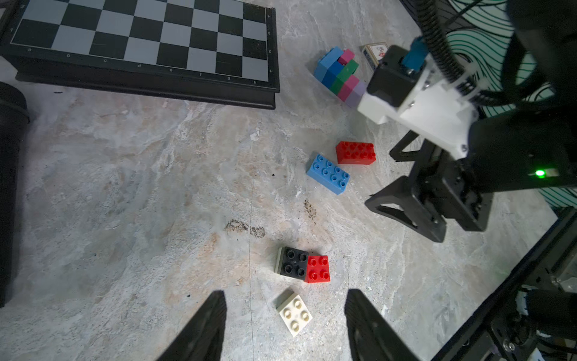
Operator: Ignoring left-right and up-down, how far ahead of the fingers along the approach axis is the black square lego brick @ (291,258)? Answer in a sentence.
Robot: Moving straight along its axis, the tool tip reaches the level of the black square lego brick @ (291,258) after 123 millimetres.
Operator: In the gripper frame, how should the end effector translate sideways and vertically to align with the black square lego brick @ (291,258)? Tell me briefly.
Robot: It's 9 millimetres right and 103 millimetres down.
